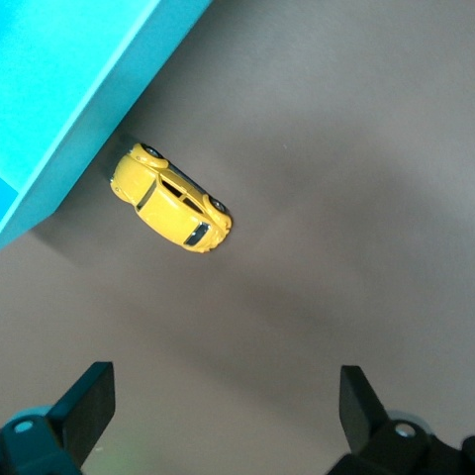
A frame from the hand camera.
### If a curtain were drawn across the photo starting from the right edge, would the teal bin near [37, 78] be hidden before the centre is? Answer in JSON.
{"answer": "no"}

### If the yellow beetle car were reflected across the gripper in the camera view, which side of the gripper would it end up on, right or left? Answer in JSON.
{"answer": "right"}

